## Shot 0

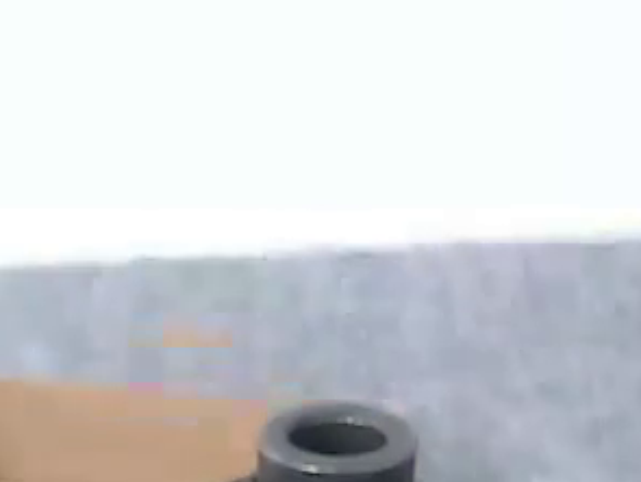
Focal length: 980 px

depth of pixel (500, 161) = 34.7 cm
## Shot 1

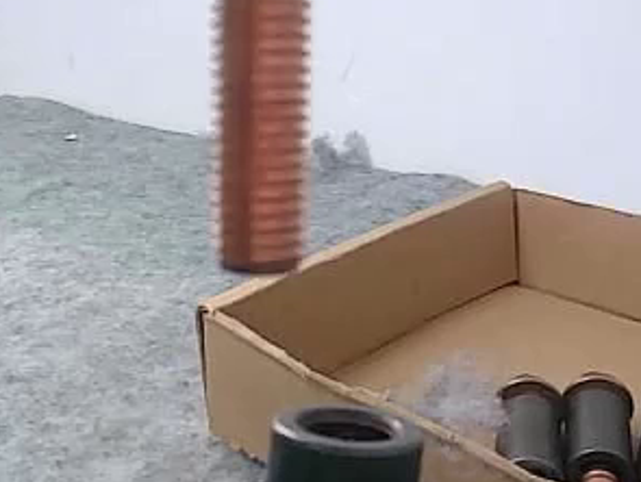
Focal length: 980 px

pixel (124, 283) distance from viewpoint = 38.8 cm
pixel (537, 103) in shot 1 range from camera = 45.3 cm
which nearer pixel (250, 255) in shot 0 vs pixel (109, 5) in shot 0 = pixel (109, 5) in shot 0
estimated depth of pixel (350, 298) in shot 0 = 35.1 cm
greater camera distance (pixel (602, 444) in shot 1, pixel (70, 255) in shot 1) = pixel (70, 255) in shot 1
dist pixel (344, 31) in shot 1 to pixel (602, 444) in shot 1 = 31.7 cm
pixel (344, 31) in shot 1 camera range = 50.7 cm
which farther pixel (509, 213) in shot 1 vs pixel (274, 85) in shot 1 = pixel (509, 213) in shot 1
